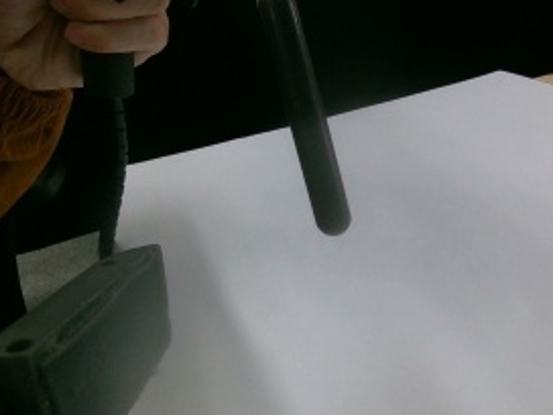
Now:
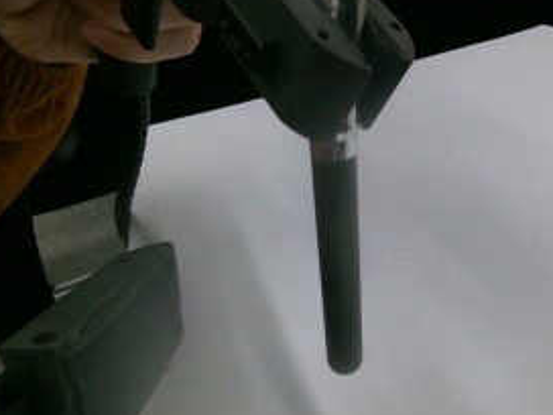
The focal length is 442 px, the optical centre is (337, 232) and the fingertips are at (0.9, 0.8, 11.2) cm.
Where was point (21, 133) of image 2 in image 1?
[13, 154]
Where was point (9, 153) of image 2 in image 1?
[0, 174]
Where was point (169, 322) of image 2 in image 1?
[156, 326]
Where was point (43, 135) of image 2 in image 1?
[31, 158]
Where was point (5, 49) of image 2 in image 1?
[6, 81]
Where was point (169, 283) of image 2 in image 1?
[156, 287]
